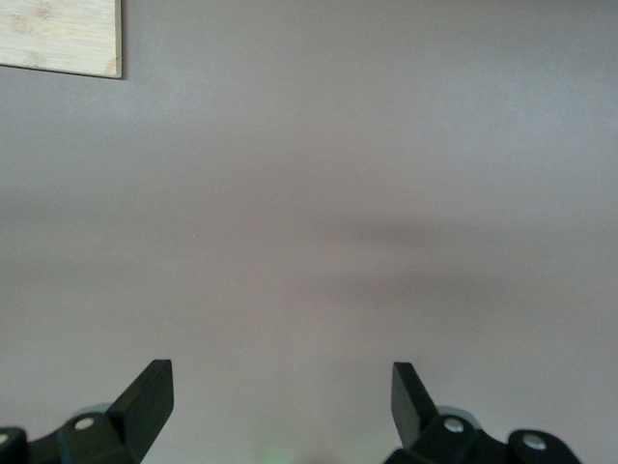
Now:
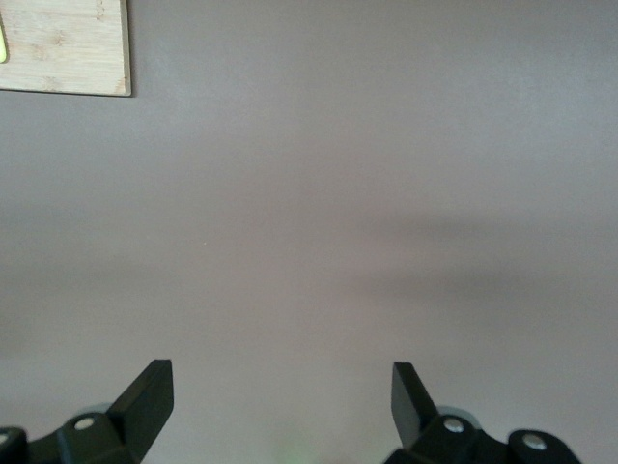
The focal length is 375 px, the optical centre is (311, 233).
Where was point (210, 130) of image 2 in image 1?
[203, 118]
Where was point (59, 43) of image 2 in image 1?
[44, 16]
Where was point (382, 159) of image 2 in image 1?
[376, 156]
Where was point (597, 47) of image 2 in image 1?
[579, 60]
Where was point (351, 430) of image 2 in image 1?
[333, 427]
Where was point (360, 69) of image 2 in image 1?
[359, 65]
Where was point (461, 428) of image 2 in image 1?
on the gripper
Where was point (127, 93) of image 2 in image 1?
[118, 75]
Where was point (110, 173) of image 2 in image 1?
[95, 158]
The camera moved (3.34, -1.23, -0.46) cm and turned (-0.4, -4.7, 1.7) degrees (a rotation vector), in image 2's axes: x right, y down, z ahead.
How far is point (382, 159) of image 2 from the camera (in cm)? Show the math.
In image 1: (376, 156)
Lens distortion: small
With the camera's turn undone = (376, 156) rotated by (0.4, 4.7, -1.7) degrees = (406, 149)
Shift in x = 406 − 382 = 24 px
Pixels from centre = 406 − 311 = 95 px
Depth = (focal length × move right − pixels from centre × move ahead) ÷ shift = (375 × 3.34 − 95 × (-0.46)) ÷ 24 = (1252.5 − (-43.7)) ÷ 24 = 1296.2 ÷ 24 = 54.0 cm
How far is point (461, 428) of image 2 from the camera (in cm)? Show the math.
In image 1: it moves with the camera, so can't triangulate
Estimated depth ≈ 10.1 cm
